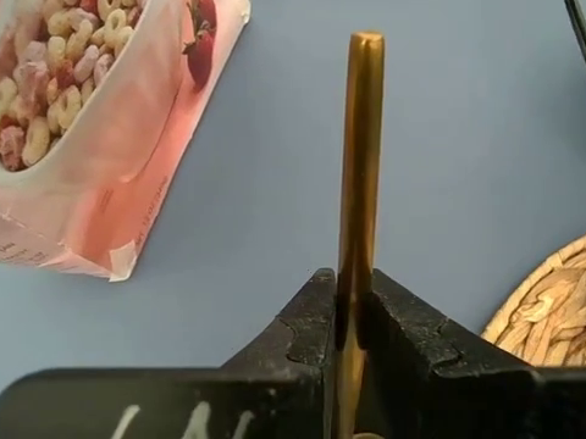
Tell me the distance from the camera to point (159, 42). Use a full sentence.
Answer:
In this image, the depth of point (159, 42) is roughly 17.5 cm.
Point (138, 292) nearer to the lens than point (397, 316)?
Answer:
Nope
Give the pixel coordinates of the pink-white cereal box. Not visible? Then just say "N/A".
Answer:
(66, 110)
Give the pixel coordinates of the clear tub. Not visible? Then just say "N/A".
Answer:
N/A
